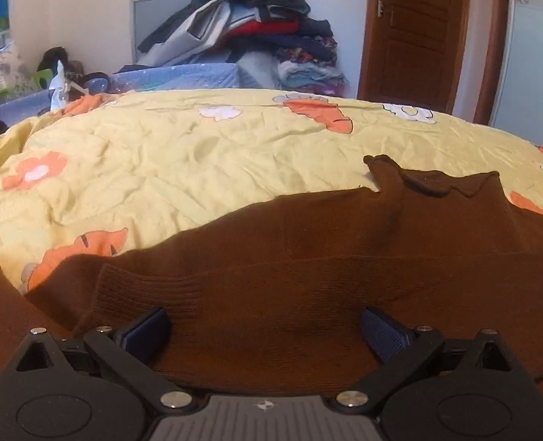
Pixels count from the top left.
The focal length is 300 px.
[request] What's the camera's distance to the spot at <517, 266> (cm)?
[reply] It's about 17.4 centimetres away.
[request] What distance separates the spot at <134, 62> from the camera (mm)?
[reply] Estimated at 1929 millimetres.
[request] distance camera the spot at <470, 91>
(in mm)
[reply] 1844 millimetres from the camera.
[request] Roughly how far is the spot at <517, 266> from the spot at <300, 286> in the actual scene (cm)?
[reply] It comes to 18.0 centimetres.
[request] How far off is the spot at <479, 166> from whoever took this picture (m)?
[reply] About 0.327 metres.
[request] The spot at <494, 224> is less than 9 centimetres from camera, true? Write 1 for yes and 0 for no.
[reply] 0
